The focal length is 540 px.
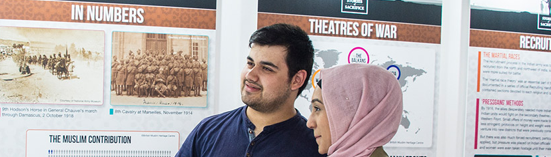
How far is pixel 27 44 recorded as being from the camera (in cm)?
246

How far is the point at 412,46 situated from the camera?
3.10 meters

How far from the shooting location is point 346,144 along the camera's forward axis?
5.65ft

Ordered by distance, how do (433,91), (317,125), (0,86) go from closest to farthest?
(317,125) < (0,86) < (433,91)

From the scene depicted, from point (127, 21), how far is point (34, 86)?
55 centimetres

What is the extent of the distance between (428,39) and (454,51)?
0.22 meters

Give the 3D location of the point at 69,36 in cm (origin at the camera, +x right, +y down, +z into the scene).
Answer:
(-100, -20, 254)

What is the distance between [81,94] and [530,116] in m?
2.63

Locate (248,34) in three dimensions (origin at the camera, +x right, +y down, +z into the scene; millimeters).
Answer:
(-142, -231, 2801)

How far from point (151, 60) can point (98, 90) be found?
298mm

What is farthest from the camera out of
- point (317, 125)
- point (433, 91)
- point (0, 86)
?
point (433, 91)

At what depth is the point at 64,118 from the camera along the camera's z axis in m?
2.54

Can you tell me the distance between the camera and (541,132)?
135 inches

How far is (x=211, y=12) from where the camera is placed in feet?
8.93

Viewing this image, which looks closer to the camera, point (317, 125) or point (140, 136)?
point (317, 125)

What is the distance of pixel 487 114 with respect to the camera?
10.8 feet

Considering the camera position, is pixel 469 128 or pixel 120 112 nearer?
pixel 120 112

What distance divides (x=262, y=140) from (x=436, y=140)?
56.2 inches

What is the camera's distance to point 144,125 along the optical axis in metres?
2.64

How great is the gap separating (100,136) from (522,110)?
2468 millimetres

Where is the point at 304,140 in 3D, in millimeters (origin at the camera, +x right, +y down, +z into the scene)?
(110, 247, 2137)

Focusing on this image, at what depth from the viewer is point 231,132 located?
2.23 meters

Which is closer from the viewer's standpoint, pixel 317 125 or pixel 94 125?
pixel 317 125
